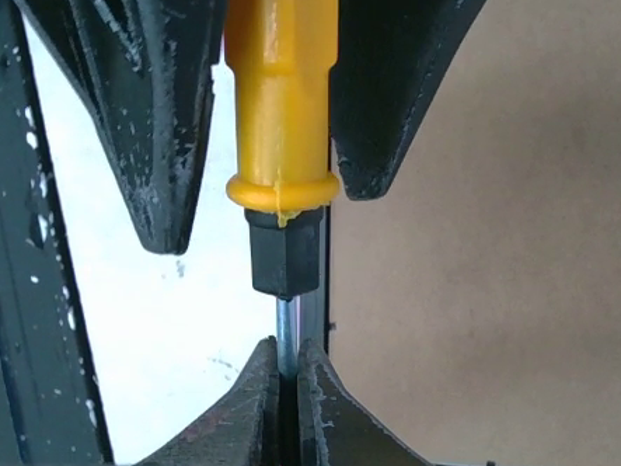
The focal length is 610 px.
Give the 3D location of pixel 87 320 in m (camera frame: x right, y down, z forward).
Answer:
(-0.149, 0.059, 0.401)

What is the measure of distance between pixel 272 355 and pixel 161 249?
35 millimetres

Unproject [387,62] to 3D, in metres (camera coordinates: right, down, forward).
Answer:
(0.015, -0.033, 0.120)

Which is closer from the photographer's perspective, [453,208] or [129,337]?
[453,208]

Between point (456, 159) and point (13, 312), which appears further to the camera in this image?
point (13, 312)

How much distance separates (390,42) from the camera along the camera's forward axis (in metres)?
0.119

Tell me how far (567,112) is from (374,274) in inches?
5.16

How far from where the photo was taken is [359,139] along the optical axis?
5.16 inches

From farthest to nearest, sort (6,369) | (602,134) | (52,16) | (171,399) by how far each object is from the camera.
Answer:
1. (6,369)
2. (171,399)
3. (602,134)
4. (52,16)

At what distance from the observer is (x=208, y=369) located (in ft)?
1.230

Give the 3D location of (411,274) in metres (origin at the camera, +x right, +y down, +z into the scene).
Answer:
(0.056, 0.023, 0.336)

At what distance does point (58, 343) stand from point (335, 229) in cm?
20.7

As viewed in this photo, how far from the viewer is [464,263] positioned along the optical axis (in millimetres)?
328

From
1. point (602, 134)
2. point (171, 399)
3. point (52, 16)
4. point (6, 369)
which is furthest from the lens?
point (6, 369)

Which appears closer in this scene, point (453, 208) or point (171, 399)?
point (453, 208)

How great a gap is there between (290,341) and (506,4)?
0.916 feet

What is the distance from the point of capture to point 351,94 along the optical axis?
130mm

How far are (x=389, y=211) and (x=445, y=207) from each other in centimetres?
3.1

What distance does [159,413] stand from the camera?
1.256ft

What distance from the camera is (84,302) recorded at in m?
0.402

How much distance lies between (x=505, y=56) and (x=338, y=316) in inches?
6.58

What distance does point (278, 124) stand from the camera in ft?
0.316

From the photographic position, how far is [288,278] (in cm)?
10.5
